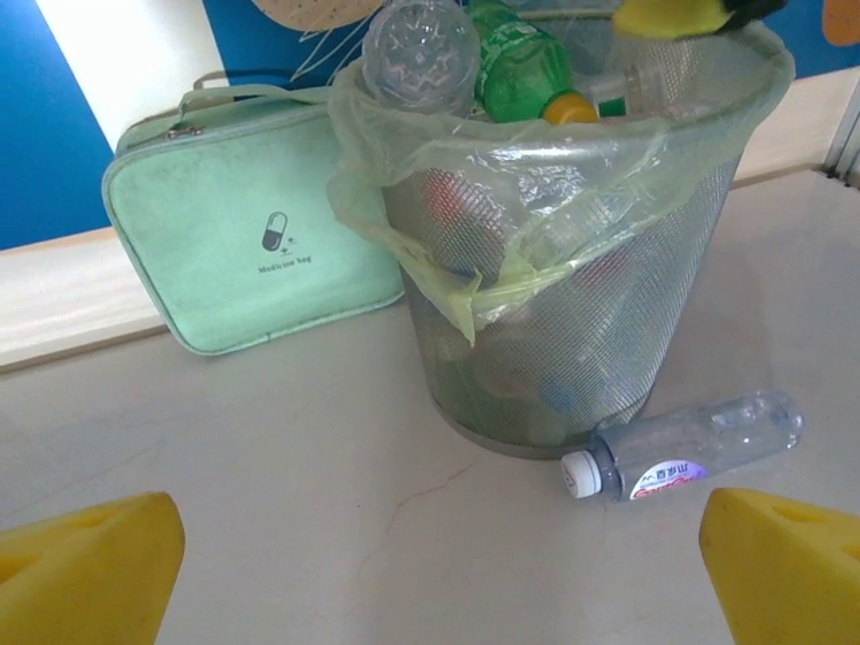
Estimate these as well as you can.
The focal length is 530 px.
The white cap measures 2.6 cm across.
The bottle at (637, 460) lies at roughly 38.0 cm from the camera.
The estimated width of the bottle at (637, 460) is 4.9 cm.
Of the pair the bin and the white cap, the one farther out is the white cap.
